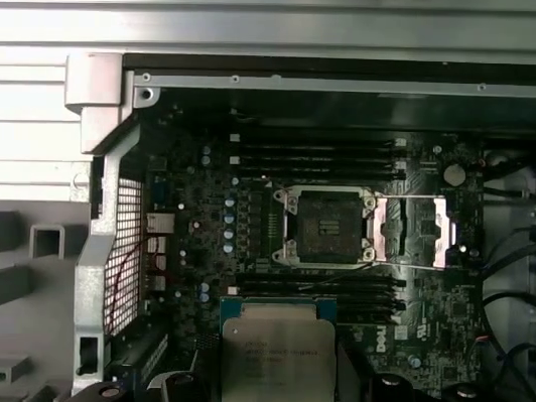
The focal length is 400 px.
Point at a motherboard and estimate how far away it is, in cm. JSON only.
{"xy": [362, 219], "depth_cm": 36.4}
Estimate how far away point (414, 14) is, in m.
0.396
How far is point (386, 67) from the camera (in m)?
0.220
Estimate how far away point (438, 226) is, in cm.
32.4
